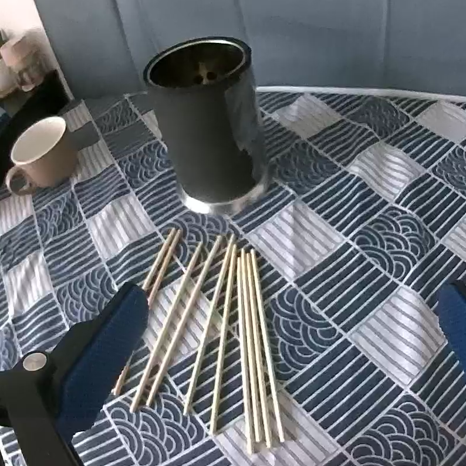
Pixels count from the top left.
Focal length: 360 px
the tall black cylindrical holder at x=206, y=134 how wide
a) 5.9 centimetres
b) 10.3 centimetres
b
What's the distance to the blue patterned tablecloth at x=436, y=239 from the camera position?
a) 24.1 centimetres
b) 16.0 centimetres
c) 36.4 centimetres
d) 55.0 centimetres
c
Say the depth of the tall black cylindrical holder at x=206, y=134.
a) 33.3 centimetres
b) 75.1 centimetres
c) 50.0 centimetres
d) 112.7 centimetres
a
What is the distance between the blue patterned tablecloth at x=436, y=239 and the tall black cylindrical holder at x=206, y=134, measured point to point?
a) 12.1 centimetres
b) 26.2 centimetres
b
